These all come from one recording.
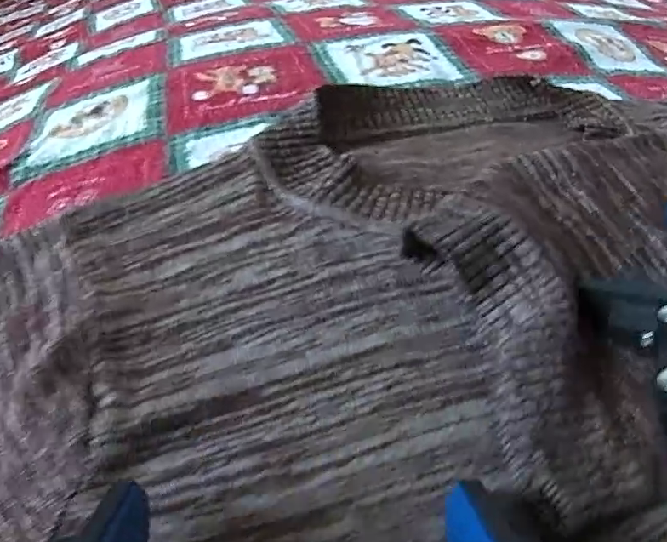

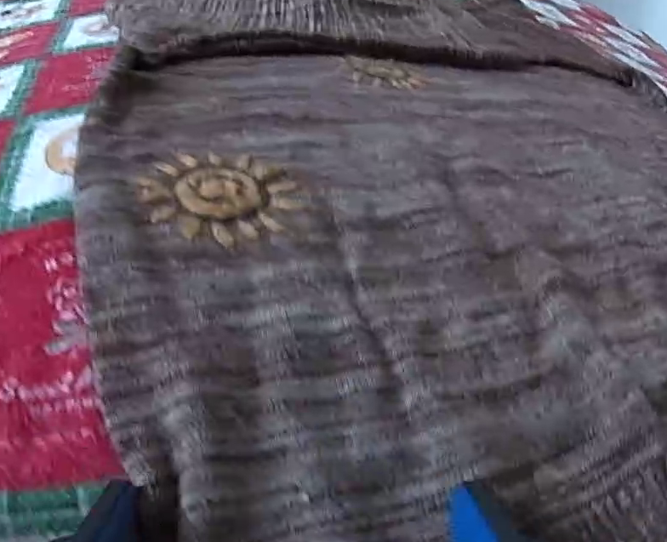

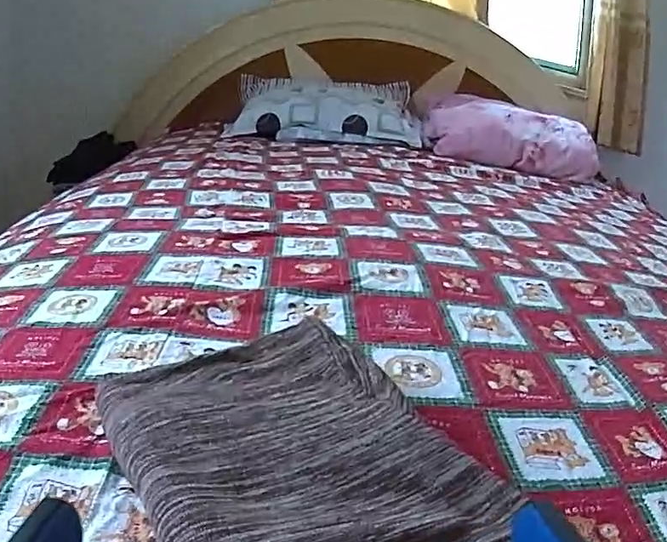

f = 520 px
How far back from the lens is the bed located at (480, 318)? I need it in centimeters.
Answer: 55.4
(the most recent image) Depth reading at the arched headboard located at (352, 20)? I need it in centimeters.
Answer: 175.5
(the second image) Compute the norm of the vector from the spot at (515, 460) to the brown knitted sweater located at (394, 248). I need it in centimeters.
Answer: 7.8
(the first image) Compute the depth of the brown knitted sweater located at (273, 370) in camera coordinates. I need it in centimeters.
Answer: 14.7
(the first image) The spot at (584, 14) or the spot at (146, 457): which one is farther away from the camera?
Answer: spot at (584, 14)
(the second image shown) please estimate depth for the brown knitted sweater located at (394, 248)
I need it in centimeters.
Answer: 17.2
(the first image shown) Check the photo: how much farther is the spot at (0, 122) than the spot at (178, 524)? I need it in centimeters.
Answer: 21.6
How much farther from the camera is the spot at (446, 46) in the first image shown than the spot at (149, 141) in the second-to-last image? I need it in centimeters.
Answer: 13.4
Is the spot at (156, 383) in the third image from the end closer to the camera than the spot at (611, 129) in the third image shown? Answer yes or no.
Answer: Yes
